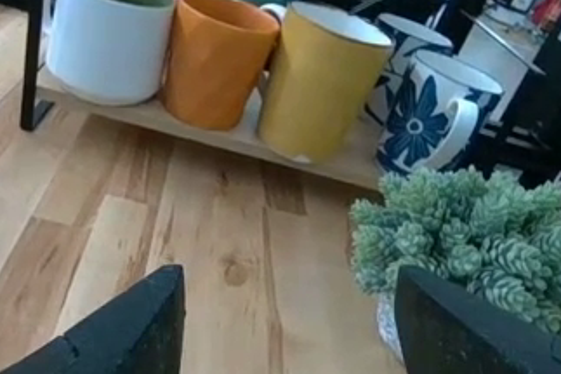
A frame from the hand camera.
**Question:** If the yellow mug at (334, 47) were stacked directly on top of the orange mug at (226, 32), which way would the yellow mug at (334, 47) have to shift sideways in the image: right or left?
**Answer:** left

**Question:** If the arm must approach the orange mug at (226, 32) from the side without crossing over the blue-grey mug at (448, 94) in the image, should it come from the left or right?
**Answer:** left

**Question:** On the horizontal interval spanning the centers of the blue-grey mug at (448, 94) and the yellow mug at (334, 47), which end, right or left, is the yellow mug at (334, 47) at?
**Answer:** left

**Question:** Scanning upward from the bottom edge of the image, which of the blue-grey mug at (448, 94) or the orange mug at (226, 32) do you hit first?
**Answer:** the blue-grey mug

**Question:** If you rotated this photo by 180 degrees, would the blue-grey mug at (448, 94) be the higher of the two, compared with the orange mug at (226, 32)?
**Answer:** yes

